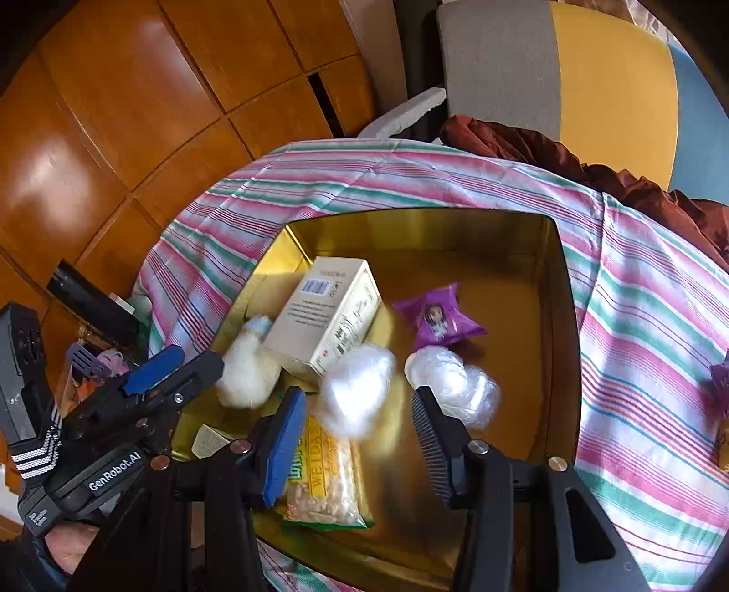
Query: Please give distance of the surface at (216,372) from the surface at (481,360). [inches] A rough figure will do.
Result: about 7 inches
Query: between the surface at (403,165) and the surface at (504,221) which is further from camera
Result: the surface at (403,165)
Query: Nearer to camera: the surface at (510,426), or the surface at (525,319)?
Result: the surface at (510,426)
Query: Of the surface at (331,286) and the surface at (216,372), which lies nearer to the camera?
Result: the surface at (216,372)
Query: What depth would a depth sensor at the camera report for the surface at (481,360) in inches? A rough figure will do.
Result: about 8 inches
